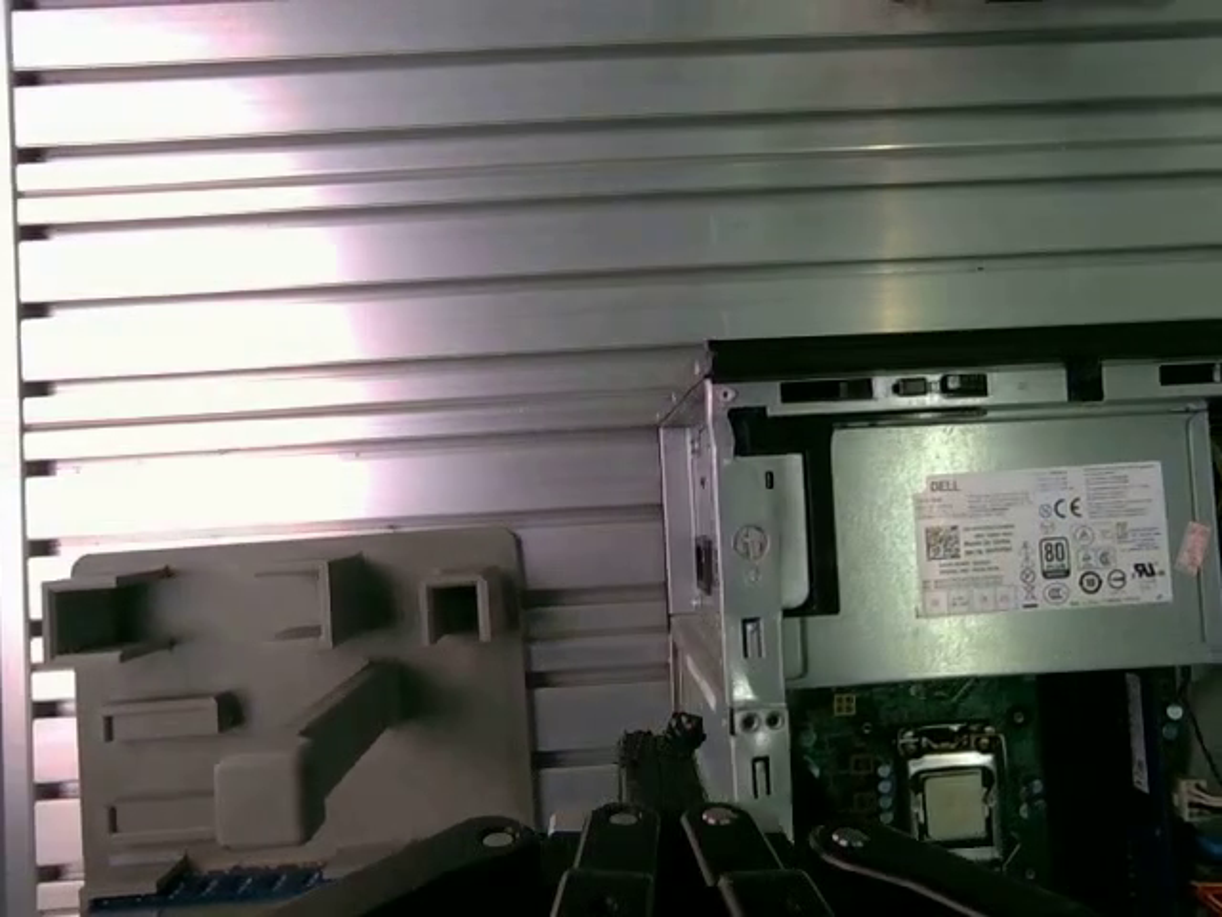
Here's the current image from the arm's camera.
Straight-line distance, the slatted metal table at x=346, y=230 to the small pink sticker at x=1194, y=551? about 37.5 cm
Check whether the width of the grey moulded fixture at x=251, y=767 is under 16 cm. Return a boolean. false
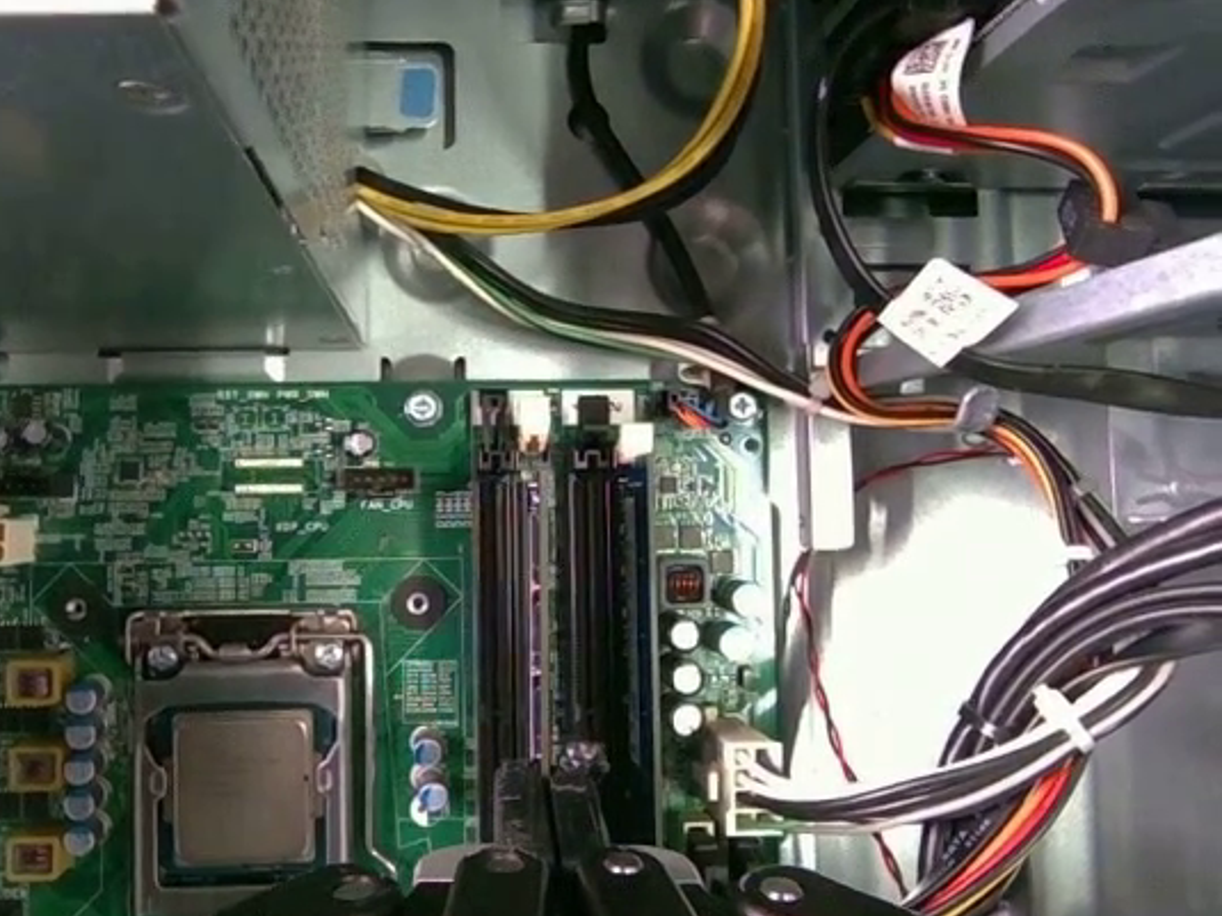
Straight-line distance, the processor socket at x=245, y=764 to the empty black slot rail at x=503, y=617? about 6.3 cm
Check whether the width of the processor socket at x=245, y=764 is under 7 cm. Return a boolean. true
